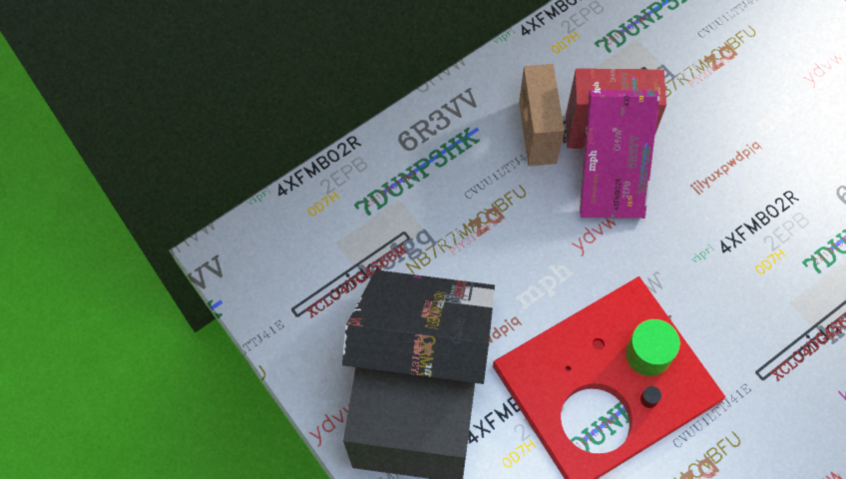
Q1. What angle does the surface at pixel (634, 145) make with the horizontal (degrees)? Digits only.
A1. 53

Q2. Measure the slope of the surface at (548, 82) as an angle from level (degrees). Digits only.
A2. 0

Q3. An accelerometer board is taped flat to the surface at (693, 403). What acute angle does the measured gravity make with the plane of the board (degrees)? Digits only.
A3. 90

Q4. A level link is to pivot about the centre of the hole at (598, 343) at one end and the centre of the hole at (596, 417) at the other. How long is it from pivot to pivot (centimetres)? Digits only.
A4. 6

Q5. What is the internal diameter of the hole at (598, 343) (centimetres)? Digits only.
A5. 1

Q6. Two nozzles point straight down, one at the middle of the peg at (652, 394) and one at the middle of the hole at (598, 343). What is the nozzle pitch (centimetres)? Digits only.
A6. 5

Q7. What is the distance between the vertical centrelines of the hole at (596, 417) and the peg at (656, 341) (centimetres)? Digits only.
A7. 6

